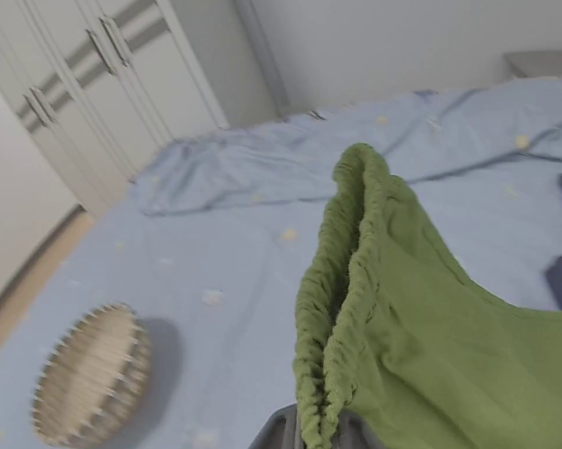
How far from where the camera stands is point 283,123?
1063mm

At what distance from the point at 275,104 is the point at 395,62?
67.3cm

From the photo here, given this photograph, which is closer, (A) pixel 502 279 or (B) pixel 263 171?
(A) pixel 502 279

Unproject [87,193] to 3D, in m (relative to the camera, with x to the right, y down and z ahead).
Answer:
(-1.386, -0.244, 2.010)

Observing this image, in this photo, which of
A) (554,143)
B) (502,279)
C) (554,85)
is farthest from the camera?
(554,85)

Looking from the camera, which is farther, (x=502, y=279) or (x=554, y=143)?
(x=554, y=143)

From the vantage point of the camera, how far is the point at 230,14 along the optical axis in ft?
4.352

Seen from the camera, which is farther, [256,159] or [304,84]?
[304,84]

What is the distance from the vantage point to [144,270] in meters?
0.735

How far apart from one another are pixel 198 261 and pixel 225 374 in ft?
0.988

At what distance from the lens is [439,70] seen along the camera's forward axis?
1.255 meters

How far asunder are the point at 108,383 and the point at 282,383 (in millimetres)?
363

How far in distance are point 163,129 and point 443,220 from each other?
4.435ft

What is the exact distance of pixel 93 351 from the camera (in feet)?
1.799

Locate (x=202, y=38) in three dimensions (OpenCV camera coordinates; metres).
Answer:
(-0.334, -0.770, 1.159)

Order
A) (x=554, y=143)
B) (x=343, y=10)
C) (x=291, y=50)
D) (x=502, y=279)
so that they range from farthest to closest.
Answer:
(x=291, y=50)
(x=343, y=10)
(x=554, y=143)
(x=502, y=279)

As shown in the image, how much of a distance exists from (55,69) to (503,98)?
1.932m

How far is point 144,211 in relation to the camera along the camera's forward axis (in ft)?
3.245

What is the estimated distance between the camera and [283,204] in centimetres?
70.0

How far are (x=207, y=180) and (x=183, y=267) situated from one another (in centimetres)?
30.7

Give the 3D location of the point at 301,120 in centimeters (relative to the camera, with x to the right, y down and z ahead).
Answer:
(6.3, -34.8, 99.8)

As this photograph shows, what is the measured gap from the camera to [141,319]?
0.591 meters

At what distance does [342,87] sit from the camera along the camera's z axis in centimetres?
150.5
